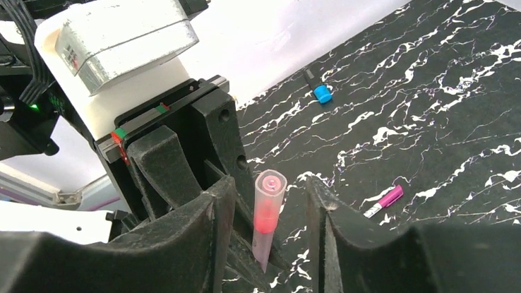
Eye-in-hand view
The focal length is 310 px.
How far to the left or right of where the gripper is pointing is the magenta pen @ (392, 195)?
right 16.9 centimetres
How deep is the magenta pen @ (392, 195) relative to the fingertips, in the gripper's pointing direction?
14.7 centimetres
